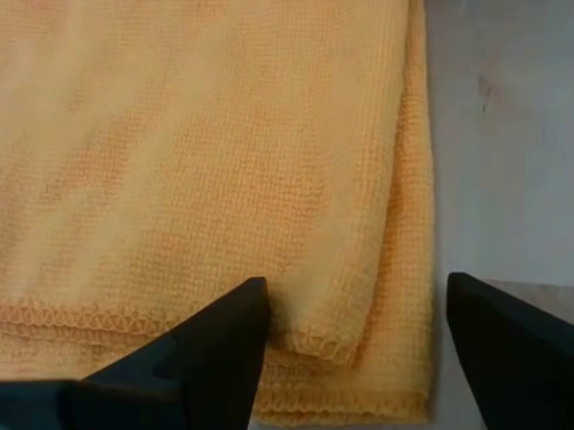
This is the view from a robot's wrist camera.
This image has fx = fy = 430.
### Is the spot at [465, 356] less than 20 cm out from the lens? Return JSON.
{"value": true}

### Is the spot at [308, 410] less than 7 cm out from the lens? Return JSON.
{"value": false}

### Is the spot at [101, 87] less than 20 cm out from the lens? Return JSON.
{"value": true}

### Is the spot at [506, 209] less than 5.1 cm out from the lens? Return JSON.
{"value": false}

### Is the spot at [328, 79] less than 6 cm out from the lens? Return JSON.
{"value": false}

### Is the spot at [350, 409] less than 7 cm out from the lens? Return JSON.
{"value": false}

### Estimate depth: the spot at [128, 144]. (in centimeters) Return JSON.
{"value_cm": 13.3}

